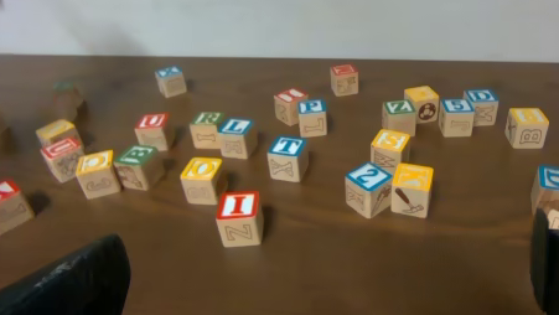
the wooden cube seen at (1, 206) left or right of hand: Left
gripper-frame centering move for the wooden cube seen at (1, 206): 27.0 centimetres to the left and 12.7 centimetres down
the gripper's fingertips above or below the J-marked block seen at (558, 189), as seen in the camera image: Below
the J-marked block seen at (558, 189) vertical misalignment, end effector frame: 10.2 centimetres down
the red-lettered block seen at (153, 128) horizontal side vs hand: Left
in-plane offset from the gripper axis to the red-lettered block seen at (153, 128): 18.2 centimetres to the left and 10.4 centimetres down
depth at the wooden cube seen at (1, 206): 32.9 centimetres
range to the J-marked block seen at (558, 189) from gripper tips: 28.0 centimetres
